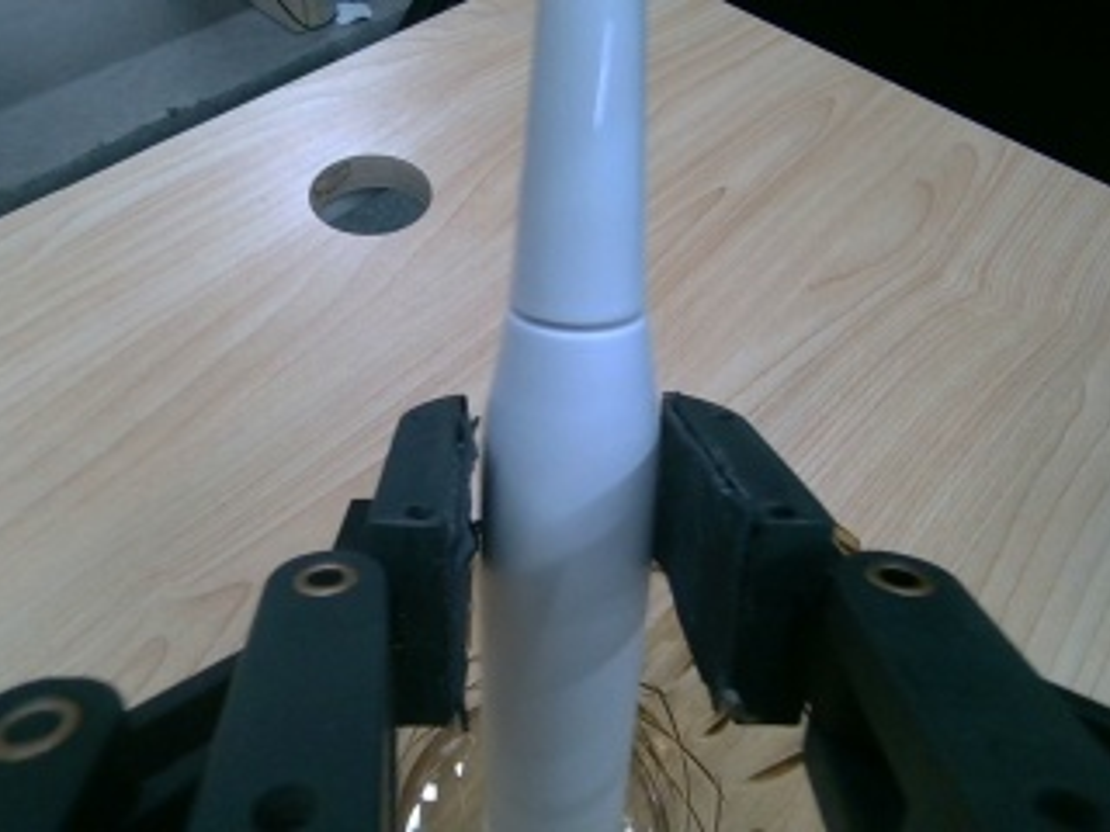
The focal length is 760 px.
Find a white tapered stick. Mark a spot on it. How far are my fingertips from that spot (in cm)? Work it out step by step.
Where the fingertips would meet: pixel (550, 466), depth ≈ 11.4 cm
White tapered stick: pixel (574, 396), depth ≈ 8.1 cm
Forward = object depth − fingertip depth = 8.1 − 11.4 = -3.3 cm
Right of the fingertips ≈ 0.0 cm
Down from the fingertips ≈ -1.0 cm
Straight-line distance = √(forward² + right² + down²) = √((-3.3)² + 0.0² + (-1.0)²) = 3.4 cm
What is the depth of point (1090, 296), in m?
0.294
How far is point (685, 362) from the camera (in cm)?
26.4
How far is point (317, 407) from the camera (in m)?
0.246
